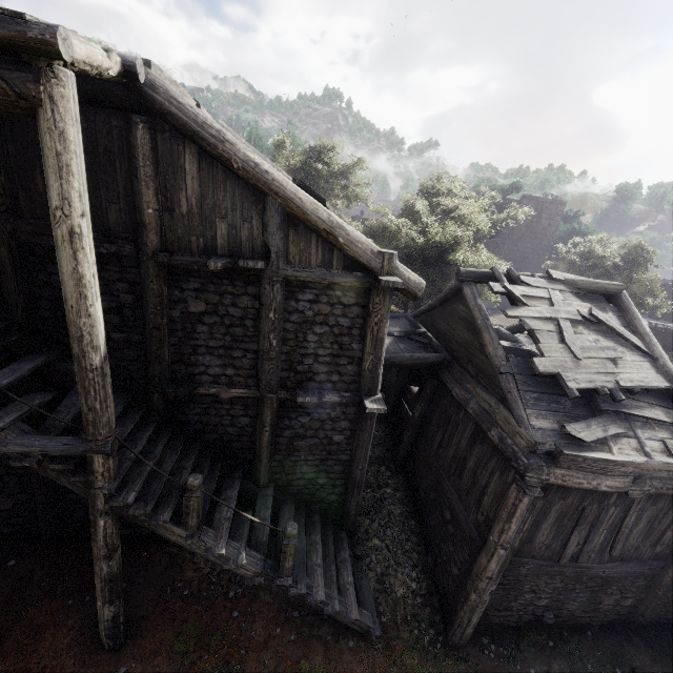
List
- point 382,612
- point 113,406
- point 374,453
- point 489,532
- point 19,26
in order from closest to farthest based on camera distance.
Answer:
point 19,26 < point 113,406 < point 489,532 < point 382,612 < point 374,453

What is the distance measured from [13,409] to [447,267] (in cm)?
1659

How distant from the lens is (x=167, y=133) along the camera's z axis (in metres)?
6.03

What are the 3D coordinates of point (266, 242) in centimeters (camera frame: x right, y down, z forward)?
(-141, -189, 677)

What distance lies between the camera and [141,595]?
26.2 ft

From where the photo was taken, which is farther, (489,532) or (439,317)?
(439,317)

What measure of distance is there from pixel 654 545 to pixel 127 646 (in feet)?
40.4

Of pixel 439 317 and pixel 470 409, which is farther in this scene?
pixel 439 317

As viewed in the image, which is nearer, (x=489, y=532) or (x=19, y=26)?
(x=19, y=26)

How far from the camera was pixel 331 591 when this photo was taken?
25.9 feet

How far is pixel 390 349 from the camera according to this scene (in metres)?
11.9

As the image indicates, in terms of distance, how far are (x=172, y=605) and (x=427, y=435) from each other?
8.23 meters

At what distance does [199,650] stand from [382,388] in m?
11.1

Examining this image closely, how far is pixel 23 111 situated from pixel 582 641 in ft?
49.8

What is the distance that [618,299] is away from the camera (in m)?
10.3

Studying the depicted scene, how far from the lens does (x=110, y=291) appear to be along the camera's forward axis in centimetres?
682

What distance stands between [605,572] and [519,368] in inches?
208

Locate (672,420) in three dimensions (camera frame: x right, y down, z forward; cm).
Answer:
(814, 203, 816)

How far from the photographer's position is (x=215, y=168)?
20.8 ft

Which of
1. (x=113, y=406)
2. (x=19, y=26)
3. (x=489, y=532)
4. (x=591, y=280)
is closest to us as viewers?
(x=19, y=26)

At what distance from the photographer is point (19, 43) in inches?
141

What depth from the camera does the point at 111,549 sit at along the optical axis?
626cm

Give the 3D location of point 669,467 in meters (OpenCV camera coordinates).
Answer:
(7.27, 2.86, 7.35)
